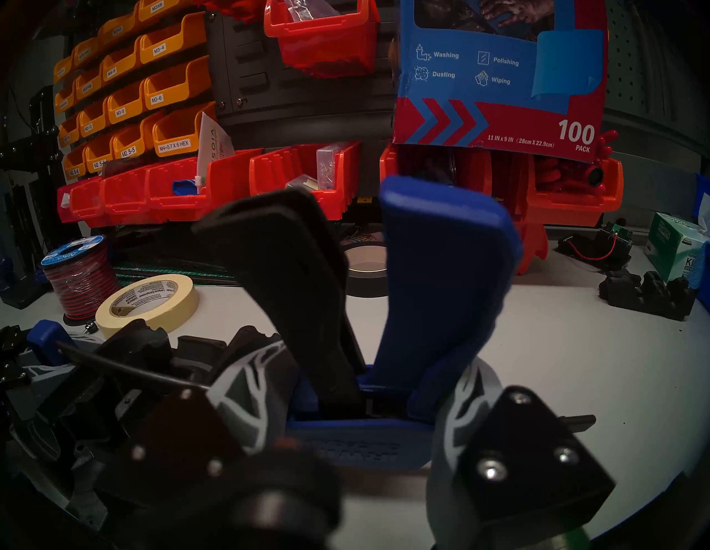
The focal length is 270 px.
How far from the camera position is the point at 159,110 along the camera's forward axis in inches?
15.99

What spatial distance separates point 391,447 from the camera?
100mm

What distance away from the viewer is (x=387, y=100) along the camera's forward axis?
378mm

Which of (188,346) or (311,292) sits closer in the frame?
(311,292)

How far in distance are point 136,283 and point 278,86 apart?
35.4 centimetres

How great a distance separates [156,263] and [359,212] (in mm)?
380

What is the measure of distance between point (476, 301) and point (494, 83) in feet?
0.687

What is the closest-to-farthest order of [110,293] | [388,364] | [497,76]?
[388,364], [497,76], [110,293]

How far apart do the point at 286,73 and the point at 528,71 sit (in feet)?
1.133

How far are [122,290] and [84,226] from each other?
1.074 feet

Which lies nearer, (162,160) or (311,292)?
(311,292)

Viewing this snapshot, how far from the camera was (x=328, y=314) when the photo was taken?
6.7 cm

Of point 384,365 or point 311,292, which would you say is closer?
point 311,292

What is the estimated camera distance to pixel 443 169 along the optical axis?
11.37 inches

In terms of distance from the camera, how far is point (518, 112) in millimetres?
191

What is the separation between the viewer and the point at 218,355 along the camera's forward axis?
0.147m

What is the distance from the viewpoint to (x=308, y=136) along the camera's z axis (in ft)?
1.410

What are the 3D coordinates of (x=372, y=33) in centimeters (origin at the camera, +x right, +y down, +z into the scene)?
(2.7, -28.9, 28.6)

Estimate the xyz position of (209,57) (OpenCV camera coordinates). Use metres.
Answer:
(-0.232, -0.354, 0.378)

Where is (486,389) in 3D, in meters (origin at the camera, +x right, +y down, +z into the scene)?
(0.043, 0.037, 0.080)

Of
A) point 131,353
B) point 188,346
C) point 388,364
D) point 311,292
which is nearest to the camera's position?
point 311,292

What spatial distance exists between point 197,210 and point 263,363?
0.299 meters

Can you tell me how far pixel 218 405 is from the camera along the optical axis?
67 millimetres
